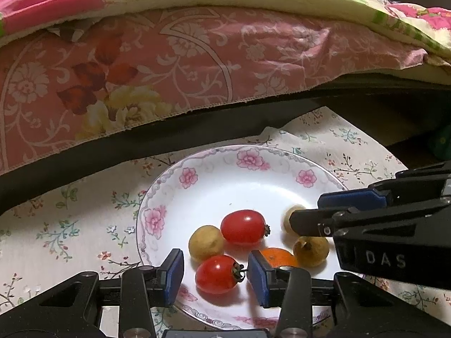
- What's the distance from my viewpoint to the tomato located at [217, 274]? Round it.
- 17 cm.
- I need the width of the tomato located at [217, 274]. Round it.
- 3 cm.
